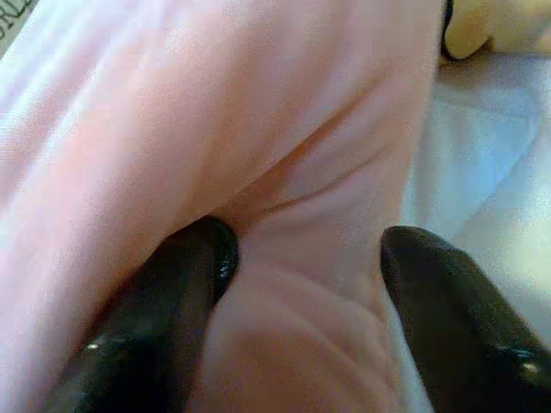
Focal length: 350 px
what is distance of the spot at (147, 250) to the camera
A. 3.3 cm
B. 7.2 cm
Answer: B
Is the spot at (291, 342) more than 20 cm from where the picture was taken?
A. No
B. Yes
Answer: A
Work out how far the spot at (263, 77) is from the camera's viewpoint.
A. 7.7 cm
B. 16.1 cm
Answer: A
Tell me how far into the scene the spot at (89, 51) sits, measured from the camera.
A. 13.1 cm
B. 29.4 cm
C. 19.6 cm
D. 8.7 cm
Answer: D
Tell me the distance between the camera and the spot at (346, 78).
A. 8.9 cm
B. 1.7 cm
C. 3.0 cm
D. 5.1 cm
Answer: A
